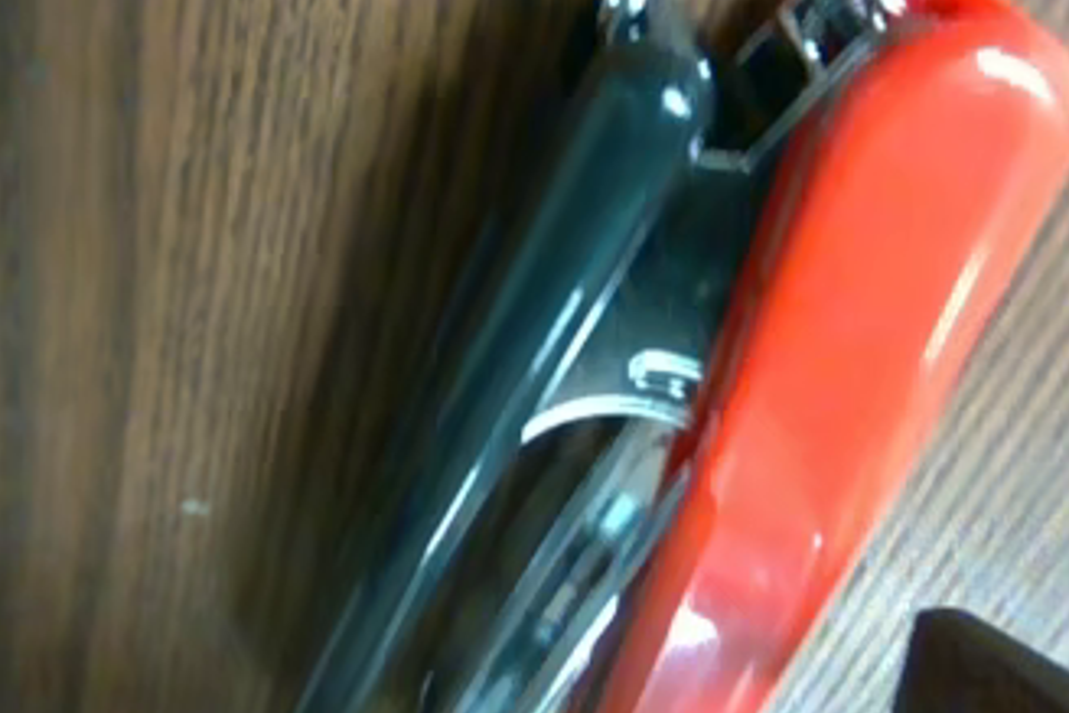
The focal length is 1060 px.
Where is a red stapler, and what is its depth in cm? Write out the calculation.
Location: (731, 304)
Edge pixels: (457, 325), (873, 519)
Apparent size = sqrt((873 - 457)^2 + (519 - 325)^2) = 459 px
Actual size ≈ 3.4 cm
Distance from the camera = focal length * actual size / apparent size = 1060 * 3.4 / 459 = 7.9 cm
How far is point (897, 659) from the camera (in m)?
0.117
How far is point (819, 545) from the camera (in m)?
0.080
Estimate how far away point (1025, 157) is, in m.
0.063
